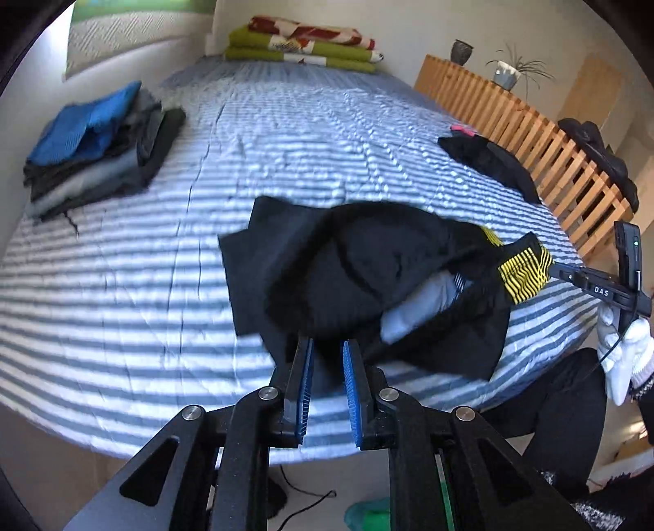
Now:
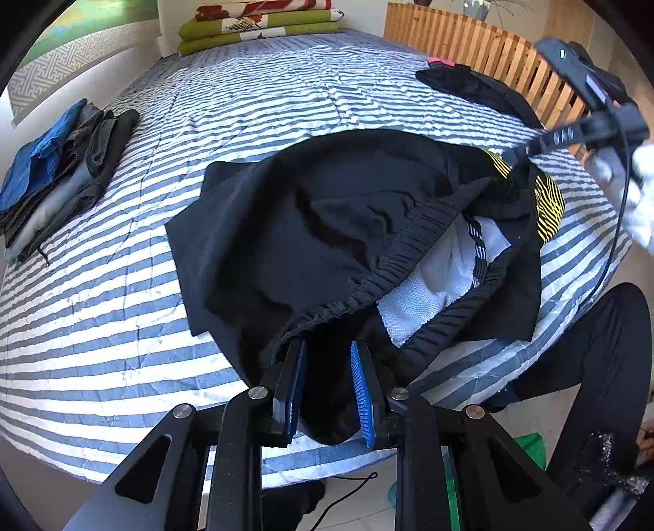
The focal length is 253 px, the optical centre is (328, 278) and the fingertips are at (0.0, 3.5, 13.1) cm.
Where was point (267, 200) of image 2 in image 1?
[319, 247]
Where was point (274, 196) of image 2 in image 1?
[322, 242]
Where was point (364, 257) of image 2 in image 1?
[381, 299]
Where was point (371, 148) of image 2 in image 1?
[398, 221]
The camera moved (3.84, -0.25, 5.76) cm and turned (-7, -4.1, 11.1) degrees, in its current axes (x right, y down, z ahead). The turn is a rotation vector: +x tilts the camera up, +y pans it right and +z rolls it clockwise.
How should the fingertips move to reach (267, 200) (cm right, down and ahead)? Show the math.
Match in image 1: (319, 247)
Lens distortion: small
Corrected for the turn = (319, 247) rotated by (7, 4.1, -11.1) degrees = (328, 216)
Parallax in x = 328 - 267 = 61 px
Pixels from centre = 328 - 328 = 0 px
Depth = (focal length * move right - pixels from centre * move ahead) / parallax = (253 * 3.84 - 0 * 5.76) / 61 = (971.52 - 0) / 61 = 971.52 / 61 = 15.9 cm
Right of the camera ~ -4.1 cm
Down from the camera ~ -5.2 cm
From the fingertips = (right, down, depth) - fingertips = (-4.1, -5.2, 15.9) - (0.0, 3.5, 13.1) = (-4.1, -8.7, 2.8) cm
If I closed now, would that point be between the fingertips? no
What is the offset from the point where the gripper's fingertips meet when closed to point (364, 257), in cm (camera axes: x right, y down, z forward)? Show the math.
Match in image 1: (381, 299)
Lens distortion: small
Corrected for the turn = (381, 299) rotated by (7, 4.1, -11.1) degrees = (400, 256)
Parallax in x = 400 - 364 = 36 px
Pixels from centre = 400 - 328 = 72 px
Depth = (focal length * move right - pixels from centre * move ahead) / parallax = (253 * 3.84 - 72 * 5.76) / 36 = (971.52 - 414.72) / 36 = 556.8 / 36 = 15.5 cm
Right of the camera = (x - centre x) * depth / focal length = (364 - 328) * 15.5 / 253 = 2.2 cm
Down from the camera = (y - centre y) * depth / focal length = (257 - 278) * 15.5 / 253 = -1.3 cm
From the fingertips = (right, down, depth) - fingertips = (2.2, -1.3, 15.5) - (0.0, 3.5, 13.1) = (2.2, -4.8, 2.4) cm
If I closed now, would that point be between the fingertips? no
